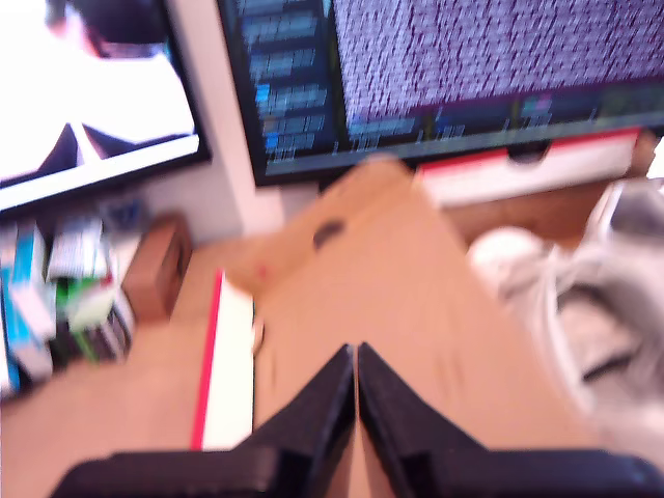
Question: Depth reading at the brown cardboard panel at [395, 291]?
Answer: ~33.2 centimetres

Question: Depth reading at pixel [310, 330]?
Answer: ~37.1 centimetres

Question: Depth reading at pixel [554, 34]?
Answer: ~40.8 centimetres

